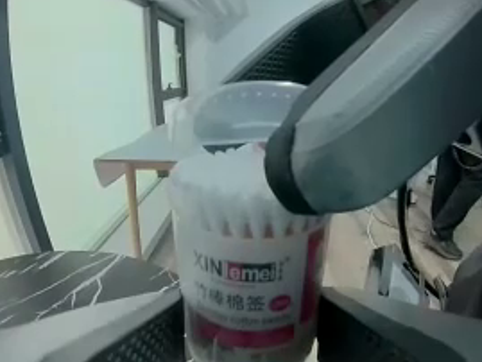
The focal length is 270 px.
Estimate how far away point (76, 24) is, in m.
1.336
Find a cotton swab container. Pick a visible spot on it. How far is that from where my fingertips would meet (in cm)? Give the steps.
Where the fingertips would meet: pixel (269, 281), depth ≈ 11.0 cm
Cotton swab container: pixel (251, 284), depth ≈ 6.8 cm
Ahead = object depth - fingertip depth = 6.8 - 11.0 = -4.2 cm
Right of the fingertips ≈ -0.8 cm
Down from the fingertips ≈ -1.9 cm
Total distance = √(ahead² + right² + down²) = √((-4.2)² + (-0.8)² + (-1.9)²) = 4.7 cm
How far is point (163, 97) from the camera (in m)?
2.772
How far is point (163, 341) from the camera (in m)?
0.072
